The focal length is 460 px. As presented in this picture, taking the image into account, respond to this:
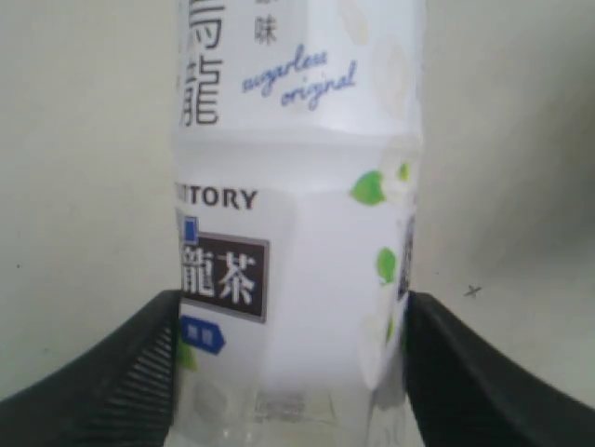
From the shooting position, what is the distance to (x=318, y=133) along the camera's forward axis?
3.44 inches

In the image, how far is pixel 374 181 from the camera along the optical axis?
3.65 inches

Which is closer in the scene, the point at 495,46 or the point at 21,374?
the point at 495,46

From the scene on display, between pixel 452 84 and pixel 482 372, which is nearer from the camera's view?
pixel 482 372

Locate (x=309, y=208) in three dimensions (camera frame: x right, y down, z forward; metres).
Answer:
(0.003, 0.001, 0.089)

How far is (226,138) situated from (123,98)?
0.236m

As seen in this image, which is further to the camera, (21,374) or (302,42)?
(21,374)

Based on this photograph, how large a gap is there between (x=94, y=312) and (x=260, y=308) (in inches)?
10.10

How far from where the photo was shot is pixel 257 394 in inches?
3.65

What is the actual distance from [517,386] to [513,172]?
0.210m

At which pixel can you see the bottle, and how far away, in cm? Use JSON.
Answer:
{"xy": [297, 233], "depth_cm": 8.9}

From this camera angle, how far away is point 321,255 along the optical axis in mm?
90

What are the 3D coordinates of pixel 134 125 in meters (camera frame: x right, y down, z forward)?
(-0.104, -0.050, 0.297)

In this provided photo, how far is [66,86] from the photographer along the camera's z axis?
30.3 centimetres

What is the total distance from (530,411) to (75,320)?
30.6 cm

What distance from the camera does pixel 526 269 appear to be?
26.4 cm

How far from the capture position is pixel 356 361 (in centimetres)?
9.5

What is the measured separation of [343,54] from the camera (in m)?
0.089
